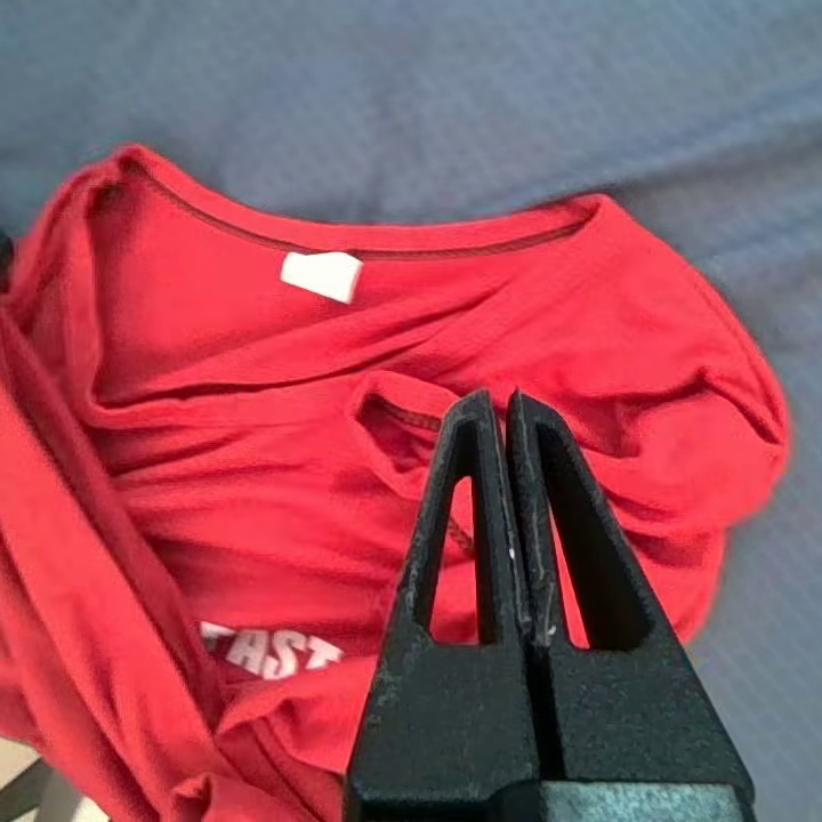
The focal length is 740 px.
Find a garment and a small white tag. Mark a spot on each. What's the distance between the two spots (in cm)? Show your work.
Garment: pixel (75, 506), depth ≈ 26.7 cm
Small white tag: pixel (319, 272), depth ≈ 27.2 cm
Difference across the image ≈ 12.3 cm
Depth difference = 27.2 − 26.7 = 0.5 cm
Distance = √(difference across the image² + depth difference²) = √(12.3² + 0.5²) = 12.3 cm
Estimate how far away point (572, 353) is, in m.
0.25
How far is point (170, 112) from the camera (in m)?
0.30
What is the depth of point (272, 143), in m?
0.28
